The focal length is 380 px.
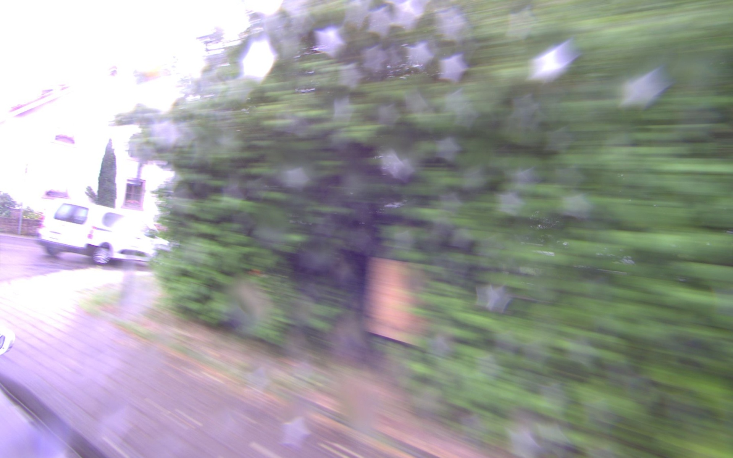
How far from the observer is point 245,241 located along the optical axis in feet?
12.7

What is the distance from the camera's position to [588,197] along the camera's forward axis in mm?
2238

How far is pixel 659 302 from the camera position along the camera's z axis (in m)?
2.21

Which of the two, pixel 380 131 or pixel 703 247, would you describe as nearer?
pixel 703 247

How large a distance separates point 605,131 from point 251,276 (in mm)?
3241

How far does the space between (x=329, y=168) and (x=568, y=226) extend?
2009 mm

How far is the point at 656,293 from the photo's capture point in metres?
2.13

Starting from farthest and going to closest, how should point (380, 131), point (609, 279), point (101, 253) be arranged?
point (101, 253), point (380, 131), point (609, 279)

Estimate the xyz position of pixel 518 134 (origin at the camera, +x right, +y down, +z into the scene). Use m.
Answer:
(0.98, -0.66, 2.46)

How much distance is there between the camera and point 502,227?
2.95m

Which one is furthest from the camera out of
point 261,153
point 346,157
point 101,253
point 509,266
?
point 101,253

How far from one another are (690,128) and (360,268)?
3498 millimetres

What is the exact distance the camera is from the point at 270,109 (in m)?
2.93

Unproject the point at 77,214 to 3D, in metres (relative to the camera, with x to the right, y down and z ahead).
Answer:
(-8.67, -0.72, 11.22)

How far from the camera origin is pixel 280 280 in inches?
183

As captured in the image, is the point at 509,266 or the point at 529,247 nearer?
the point at 529,247

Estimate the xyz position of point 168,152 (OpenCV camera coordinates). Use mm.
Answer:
(-2153, -907, 4067)

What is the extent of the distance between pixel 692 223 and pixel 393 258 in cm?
259

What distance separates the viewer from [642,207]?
2.27 m

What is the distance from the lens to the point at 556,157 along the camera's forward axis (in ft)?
8.75

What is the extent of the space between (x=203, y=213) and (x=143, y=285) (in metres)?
4.80

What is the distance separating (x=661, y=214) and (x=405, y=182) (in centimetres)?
196

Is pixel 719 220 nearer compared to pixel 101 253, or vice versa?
pixel 719 220
